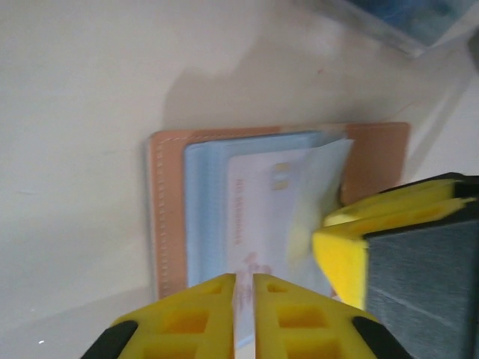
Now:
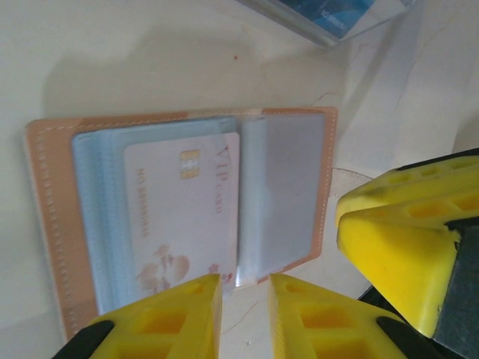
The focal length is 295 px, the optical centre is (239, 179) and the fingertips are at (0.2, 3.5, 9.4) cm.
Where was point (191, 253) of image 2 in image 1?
[275, 263]
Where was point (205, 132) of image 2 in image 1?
[296, 146]
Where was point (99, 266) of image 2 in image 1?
[195, 266]
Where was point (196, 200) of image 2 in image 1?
[284, 212]
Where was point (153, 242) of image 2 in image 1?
[244, 250]
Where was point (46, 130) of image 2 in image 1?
[166, 140]
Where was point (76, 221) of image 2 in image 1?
[180, 223]
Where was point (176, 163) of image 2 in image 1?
[269, 175]
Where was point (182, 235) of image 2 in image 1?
[269, 245]
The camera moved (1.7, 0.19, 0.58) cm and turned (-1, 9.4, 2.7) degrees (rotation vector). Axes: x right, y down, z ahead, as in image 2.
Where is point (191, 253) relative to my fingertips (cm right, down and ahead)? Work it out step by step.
Same point in image 1: (275, 263)
Lens distortion: small
With the camera's turn undone = (275, 263) rotated by (1, -9.4, -2.7) degrees = (230, 256)
Disparity in x = 230 - 191 = 39 px
Pixels from centre = 230 - 239 = -9 px
Depth = (focal length · move right - pixels from centre · move ahead) / disparity = (295 · 1.7 - (-9) · 0.58) / 39 = (501.5 - (-5.22)) / 39 = 506.72 / 39 = 13.0 cm
Right of the camera = (x - centre x) · depth / focal length = (191 - 239) · 13.0 / 295 = -2.1 cm
Down from the camera = (y - centre y) · depth / focal length = (253 - 179) · 13.0 / 295 = 3.3 cm
From the fingertips = (right, down, depth) - fingertips = (-2.1, 3.3, 13.0) - (0.2, 3.5, 9.4) = (-2.3, -0.2, 3.6) cm
Between the fingers? no
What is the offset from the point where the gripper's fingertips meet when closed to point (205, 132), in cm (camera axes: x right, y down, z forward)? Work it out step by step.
Same point in image 1: (296, 146)
Lens distortion: small
With the camera's turn undone = (296, 146) rotated by (1, -9.4, -2.7) degrees = (245, 140)
Disparity in x = 245 - 205 = 40 px
Pixels from centre = 245 - 239 = 6 px
Depth = (focal length · move right - pixels from centre · move ahead) / disparity = (295 · 1.7 - 6 · 0.58) / 40 = (501.5 - 3.48) / 40 = 498.02 / 40 = 12.5 cm
Right of the camera = (x - centre x) · depth / focal length = (205 - 239) · 12.5 / 295 = -1.4 cm
Down from the camera = (y - centre y) · depth / focal length = (132 - 179) · 12.5 / 295 = -2.0 cm
From the fingertips = (right, down, depth) - fingertips = (-1.4, -2.0, 12.5) - (0.2, 3.5, 9.4) = (-1.6, -5.5, 3.1) cm
Between the fingers? no
